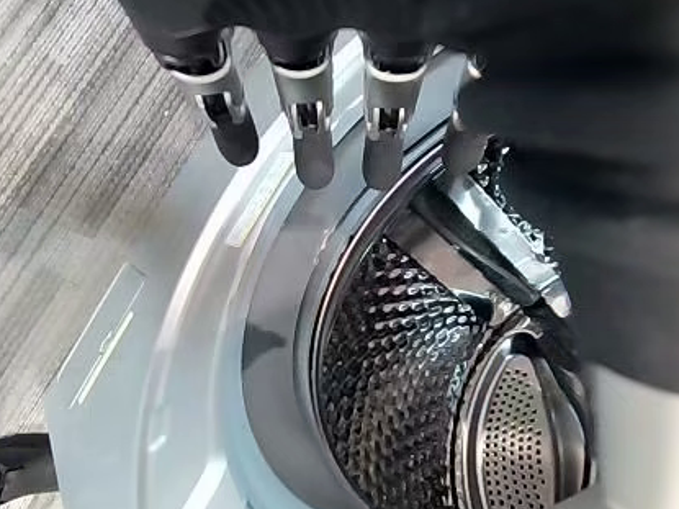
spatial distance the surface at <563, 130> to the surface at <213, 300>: 308 millimeters
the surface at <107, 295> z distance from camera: 555 millimeters
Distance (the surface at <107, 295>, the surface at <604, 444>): 553 millimeters
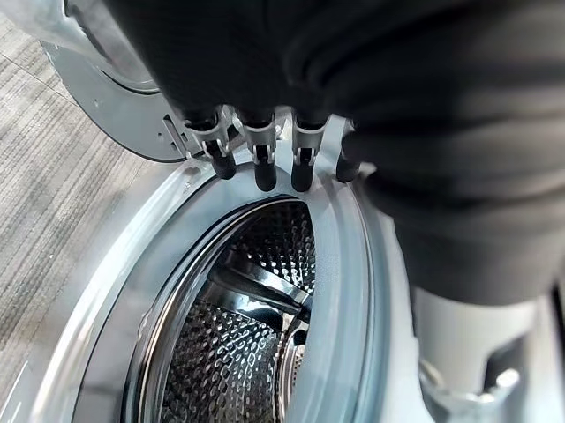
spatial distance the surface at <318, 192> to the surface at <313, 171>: 17 millimeters
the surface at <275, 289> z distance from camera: 565 millimeters
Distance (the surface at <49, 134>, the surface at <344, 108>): 664 millimeters
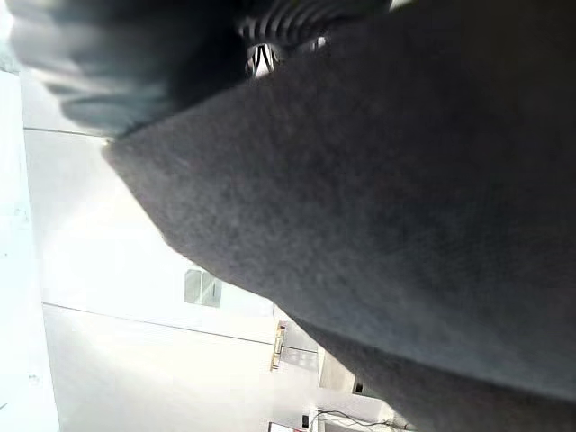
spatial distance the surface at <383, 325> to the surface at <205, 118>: 60 millimeters
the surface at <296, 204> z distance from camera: 69 millimeters
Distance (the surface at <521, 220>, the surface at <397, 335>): 33 millimeters
